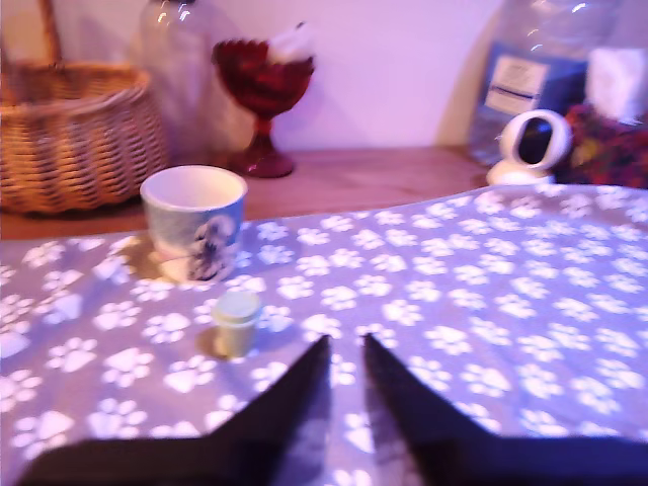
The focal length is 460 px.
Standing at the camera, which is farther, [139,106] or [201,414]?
[139,106]

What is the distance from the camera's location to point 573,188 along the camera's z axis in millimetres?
579

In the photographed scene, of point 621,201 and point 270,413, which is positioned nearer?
point 270,413

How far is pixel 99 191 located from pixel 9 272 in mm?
114

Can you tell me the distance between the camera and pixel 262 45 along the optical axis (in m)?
0.574

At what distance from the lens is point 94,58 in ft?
1.829

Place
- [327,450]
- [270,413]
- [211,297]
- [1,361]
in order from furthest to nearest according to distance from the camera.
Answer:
1. [211,297]
2. [1,361]
3. [327,450]
4. [270,413]

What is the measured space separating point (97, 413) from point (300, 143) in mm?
502

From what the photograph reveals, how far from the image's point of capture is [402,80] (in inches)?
27.66

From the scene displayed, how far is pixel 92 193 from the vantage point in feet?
1.495

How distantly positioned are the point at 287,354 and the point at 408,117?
0.518 metres

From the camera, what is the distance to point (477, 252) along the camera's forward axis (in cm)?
49.9

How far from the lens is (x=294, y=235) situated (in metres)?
0.488

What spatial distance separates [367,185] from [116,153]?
0.311m

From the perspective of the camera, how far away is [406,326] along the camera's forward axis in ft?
1.270

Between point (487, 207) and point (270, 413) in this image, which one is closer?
point (270, 413)

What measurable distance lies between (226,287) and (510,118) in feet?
1.634

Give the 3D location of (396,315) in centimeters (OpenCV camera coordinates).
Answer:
(6.0, 6.0, 39.7)

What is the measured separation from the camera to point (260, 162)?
61.0cm

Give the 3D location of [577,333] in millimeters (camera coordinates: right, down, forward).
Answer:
(219, 76, 403)

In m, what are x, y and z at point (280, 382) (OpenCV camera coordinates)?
(-0.010, 0.030, 0.099)

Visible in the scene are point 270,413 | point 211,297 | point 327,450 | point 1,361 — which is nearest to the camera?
point 270,413

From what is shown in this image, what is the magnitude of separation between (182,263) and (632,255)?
19.54 inches
